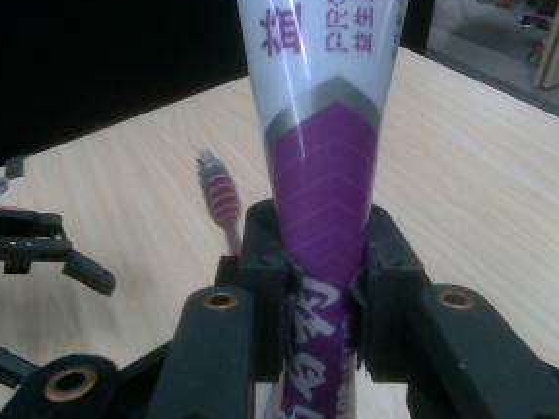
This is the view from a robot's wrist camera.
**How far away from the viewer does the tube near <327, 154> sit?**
It's 74 mm away.

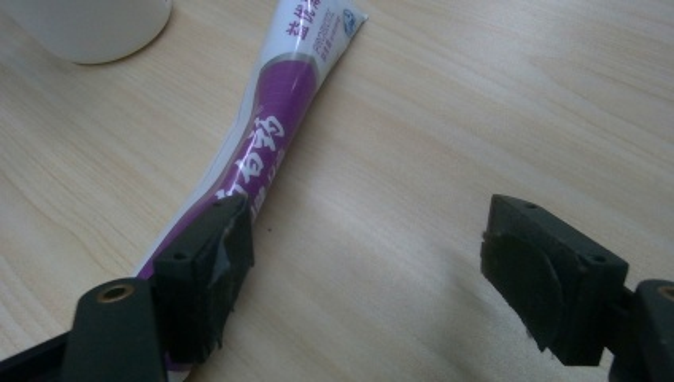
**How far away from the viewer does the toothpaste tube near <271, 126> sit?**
It's 117 mm away.

